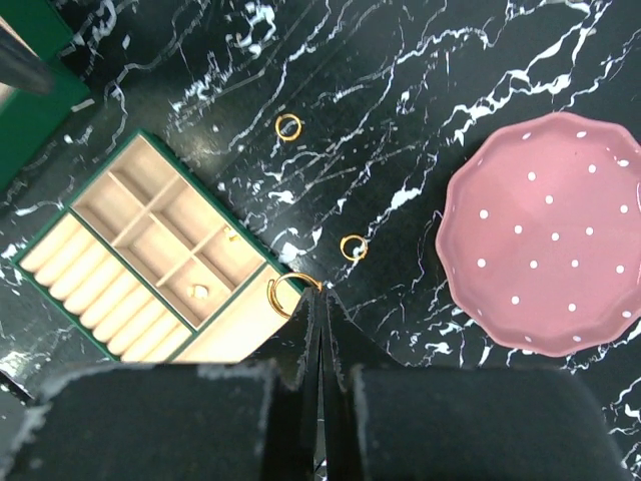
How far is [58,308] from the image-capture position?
320 mm

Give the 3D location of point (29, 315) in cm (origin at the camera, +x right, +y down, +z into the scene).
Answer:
(-26.1, 6.2, 34.3)

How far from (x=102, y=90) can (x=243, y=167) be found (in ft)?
0.444

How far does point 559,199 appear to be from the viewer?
12.88 inches

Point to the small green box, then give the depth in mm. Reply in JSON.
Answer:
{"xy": [150, 261], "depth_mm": 333}

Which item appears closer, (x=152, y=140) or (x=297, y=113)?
(x=152, y=140)

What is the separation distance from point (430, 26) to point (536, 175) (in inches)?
6.02

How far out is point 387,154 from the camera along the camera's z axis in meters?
0.333

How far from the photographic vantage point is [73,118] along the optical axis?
12.98 inches

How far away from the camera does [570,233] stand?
1.080 ft

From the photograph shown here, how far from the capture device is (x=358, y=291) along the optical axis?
0.343 metres

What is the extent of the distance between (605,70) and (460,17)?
132mm

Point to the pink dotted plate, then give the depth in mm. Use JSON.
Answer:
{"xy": [546, 246], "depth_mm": 330}

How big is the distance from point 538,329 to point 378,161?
0.198 m

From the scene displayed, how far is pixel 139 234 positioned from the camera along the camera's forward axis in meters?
0.330

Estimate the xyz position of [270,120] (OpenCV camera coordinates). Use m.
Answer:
(-0.045, -0.105, 0.331)

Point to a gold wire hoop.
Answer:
(283,294)

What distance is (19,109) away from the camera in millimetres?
286

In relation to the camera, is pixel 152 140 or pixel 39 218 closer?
pixel 152 140
